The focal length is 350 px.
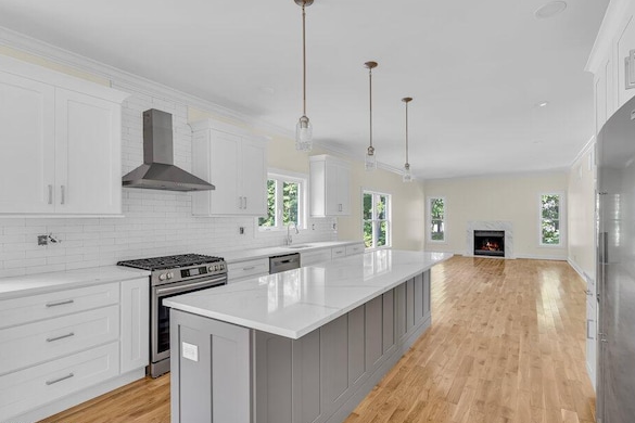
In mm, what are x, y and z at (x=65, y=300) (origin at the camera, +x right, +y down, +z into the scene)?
(-1701, 607, 2348)

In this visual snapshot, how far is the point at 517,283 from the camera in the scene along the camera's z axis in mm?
6680

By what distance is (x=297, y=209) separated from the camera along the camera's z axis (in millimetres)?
5674

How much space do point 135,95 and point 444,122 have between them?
3.78 meters

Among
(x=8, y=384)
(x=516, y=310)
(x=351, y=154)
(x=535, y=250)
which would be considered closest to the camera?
(x=8, y=384)

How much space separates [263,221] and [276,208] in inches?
12.9

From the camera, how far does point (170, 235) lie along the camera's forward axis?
3.67 m

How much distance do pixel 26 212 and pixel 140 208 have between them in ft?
3.48

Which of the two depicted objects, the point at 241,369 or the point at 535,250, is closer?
the point at 241,369

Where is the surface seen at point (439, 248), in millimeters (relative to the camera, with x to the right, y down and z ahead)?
(4091, 1262, 11546)

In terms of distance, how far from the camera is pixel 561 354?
3246 millimetres

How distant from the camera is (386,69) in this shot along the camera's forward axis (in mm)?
3118

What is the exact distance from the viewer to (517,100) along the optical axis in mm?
3919

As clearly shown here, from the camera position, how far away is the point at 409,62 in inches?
117

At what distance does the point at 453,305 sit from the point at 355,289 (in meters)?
3.59

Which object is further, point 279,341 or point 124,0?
point 124,0

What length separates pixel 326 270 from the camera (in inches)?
109

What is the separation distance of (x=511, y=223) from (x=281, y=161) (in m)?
8.43

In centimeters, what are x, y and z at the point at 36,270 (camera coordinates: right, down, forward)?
(-217, 46, 269)

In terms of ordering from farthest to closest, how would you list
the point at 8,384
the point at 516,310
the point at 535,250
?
the point at 535,250, the point at 516,310, the point at 8,384

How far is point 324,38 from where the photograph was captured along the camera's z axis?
8.50ft

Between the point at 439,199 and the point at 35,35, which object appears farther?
the point at 439,199

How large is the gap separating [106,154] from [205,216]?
1204 millimetres
